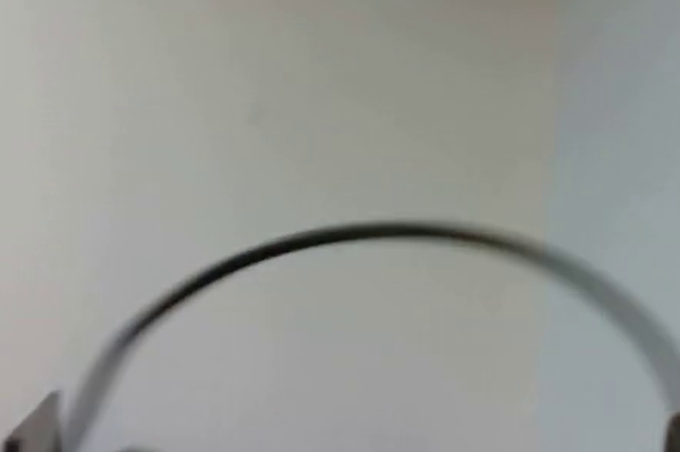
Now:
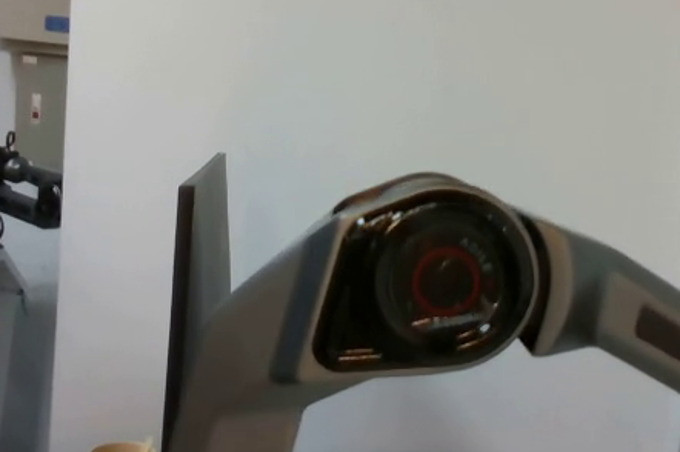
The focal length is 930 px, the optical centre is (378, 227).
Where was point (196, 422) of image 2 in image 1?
out of view
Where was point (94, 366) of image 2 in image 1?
out of view
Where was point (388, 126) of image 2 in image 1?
[231, 357]
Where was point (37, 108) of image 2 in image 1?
out of view
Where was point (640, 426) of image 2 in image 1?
out of view
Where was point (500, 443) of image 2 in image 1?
out of view
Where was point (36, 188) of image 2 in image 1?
out of view
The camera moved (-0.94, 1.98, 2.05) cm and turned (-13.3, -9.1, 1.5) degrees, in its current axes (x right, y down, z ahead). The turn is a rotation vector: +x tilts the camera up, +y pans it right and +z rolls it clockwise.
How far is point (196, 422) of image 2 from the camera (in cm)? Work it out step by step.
Match in image 1: out of view, so can't triangulate
Depth ≈ 34.4 cm
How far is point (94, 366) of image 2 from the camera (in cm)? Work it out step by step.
Match in image 1: out of view, so can't triangulate
Depth ≈ 132.8 cm
